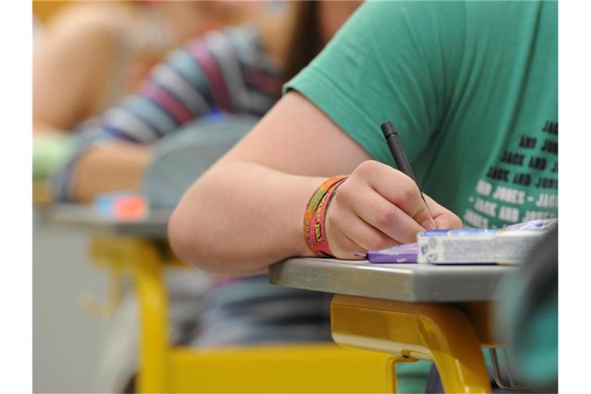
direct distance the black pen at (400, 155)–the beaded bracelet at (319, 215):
0.09 meters
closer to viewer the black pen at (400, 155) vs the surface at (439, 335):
The surface at (439, 335)
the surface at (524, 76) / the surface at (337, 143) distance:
0.17 meters
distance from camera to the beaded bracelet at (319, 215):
1.23 meters
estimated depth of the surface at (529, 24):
1.37 meters
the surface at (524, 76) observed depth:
1.37 meters
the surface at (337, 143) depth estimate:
1.36 meters
